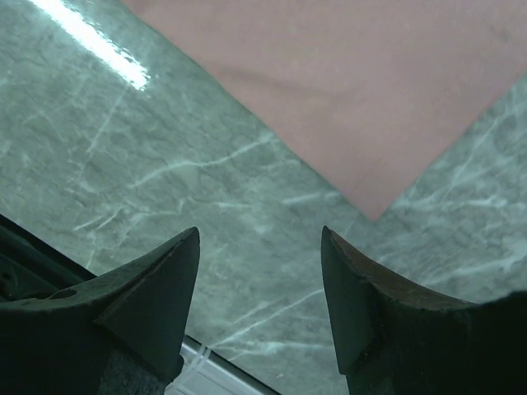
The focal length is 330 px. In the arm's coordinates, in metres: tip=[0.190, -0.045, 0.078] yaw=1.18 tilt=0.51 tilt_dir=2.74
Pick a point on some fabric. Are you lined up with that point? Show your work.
Fabric: pixel (370, 85)
Spot straight below the gripper: (262, 185)
Error right in the picture: about 0.065 m
Error up in the picture: about 0.063 m
Picture right, in the arm's axes = (cos(yaw), sin(yaw)) = (cos(1.18), sin(1.18)) = (0.381, 0.925)
Picture up, in the arm's axes = (-sin(yaw), cos(yaw)) = (-0.925, 0.381)
Move = error right * picture right + error up * picture up = 0.065 * (0.381, 0.925) + 0.063 * (-0.925, 0.381) = (-0.034, 0.084) m
New position = tip + move = (0.190, -0.045) + (-0.034, 0.084) = (0.156, 0.039) m
Distance to move = sqrt((-0.034)^2 + 0.084^2) = 0.091 m
Lined up (within 0.02 m)? 0.091 >= 0.02, so no
